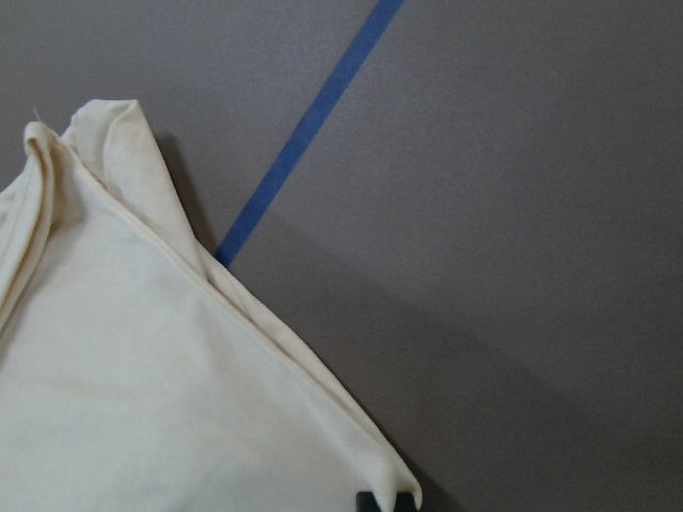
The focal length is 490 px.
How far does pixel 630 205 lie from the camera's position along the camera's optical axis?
6.32 inches

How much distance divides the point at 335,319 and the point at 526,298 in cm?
7.1

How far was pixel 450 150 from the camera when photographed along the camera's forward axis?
0.611 ft

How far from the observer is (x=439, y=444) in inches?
6.77

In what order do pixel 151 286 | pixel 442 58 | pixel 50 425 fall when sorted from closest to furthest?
pixel 442 58 → pixel 151 286 → pixel 50 425

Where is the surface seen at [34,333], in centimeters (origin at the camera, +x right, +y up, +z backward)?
(-15.8, -4.1, -25.3)

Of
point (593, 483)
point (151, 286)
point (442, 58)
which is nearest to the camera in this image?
point (593, 483)

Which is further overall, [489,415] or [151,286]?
[151,286]

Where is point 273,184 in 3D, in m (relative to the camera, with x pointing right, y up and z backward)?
(-0.030, 0.031, -0.214)

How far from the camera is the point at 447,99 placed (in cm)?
18.9

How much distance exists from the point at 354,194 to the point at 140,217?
99 millimetres

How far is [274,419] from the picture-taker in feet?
0.620

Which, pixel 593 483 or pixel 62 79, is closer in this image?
pixel 593 483

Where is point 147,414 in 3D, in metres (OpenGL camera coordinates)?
(-0.083, -0.068, -0.210)

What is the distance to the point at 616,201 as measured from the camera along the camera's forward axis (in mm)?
162

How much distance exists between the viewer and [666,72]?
0.162m

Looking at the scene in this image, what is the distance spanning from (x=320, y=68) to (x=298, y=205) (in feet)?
0.199

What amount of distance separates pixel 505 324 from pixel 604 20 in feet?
0.367

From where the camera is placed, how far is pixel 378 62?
203 mm

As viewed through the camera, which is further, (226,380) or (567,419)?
(226,380)

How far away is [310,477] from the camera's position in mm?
181

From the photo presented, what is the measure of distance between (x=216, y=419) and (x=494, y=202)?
13.6 centimetres
